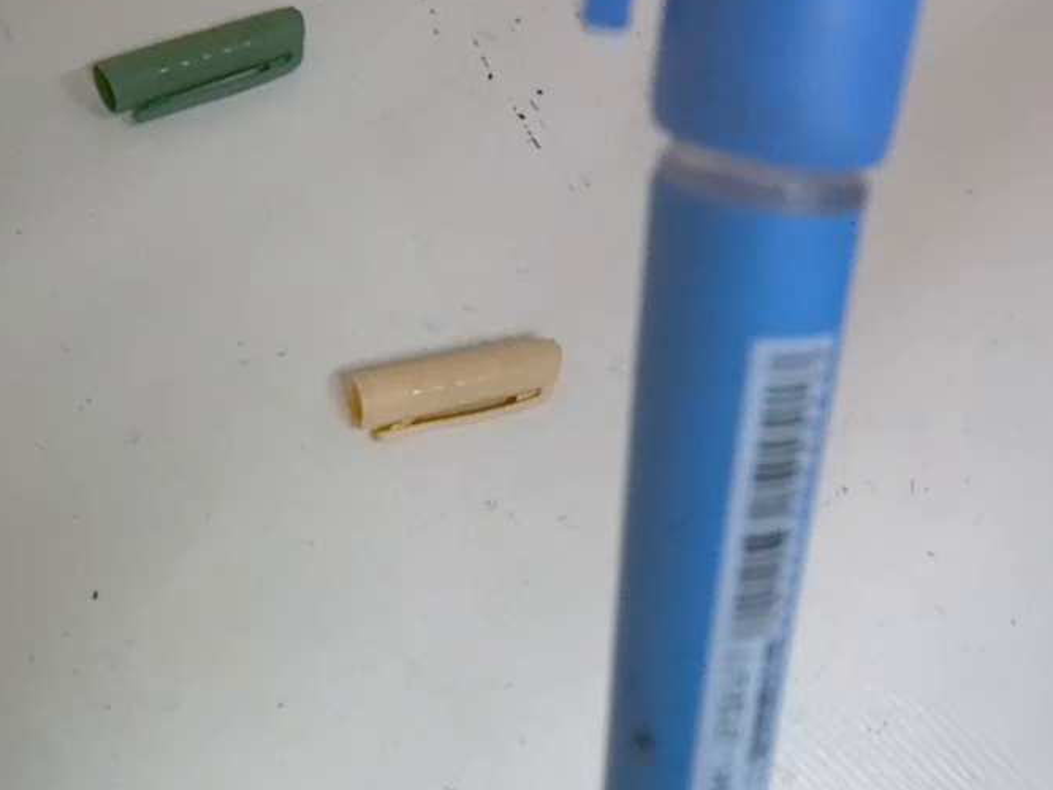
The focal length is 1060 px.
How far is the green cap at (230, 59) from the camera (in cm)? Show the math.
True span: about 5.6 cm
Endpoints: (99, 98), (304, 38)
Span in the image = sqrt((304 - 99)^2 + (98 - 38)^2) = 214 px
Depth = focal length * true span / span in the image = 1060 * 5.6 / 214 = 27.7 cm
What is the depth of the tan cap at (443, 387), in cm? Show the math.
True span: about 5.8 cm
Endpoints: (345, 408), (562, 362)
Span in the image = sqrt((562 - 345)^2 + (408 - 362)^2) = 222 px
Depth = focal length * true span / span in the image = 1060 * 5.8 / 222 = 27.7 cm
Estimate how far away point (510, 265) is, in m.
0.308
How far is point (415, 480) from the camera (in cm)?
26.7
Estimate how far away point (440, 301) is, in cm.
29.3
